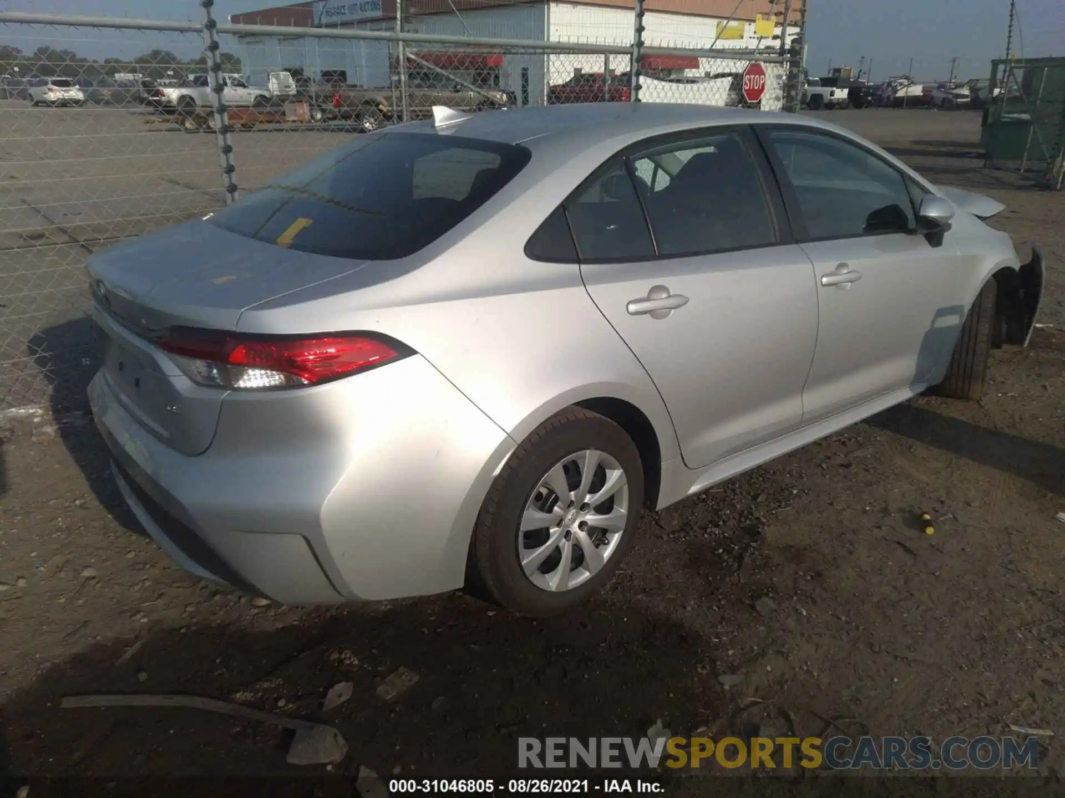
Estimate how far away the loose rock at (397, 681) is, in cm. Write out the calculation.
Opposite edges: (379, 697), (413, 671)
Real size ~ 13.6 cm
Size in the image = sqrt((413 - 379)**2 + (697 - 671)**2) = 43 px
Focal length ~ 810 px
Depth = focal length * real size / size in the image = 810 * 13.6 / 43 = 256.2 cm
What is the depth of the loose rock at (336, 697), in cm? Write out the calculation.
Opposite edges: (323, 704), (353, 685)
Real size ~ 11.1 cm
Size in the image = sqrt((353 - 323)**2 + (704 - 685)**2) = 36 px
Depth = focal length * real size / size in the image = 810 * 11.1 / 36 = 249.8 cm
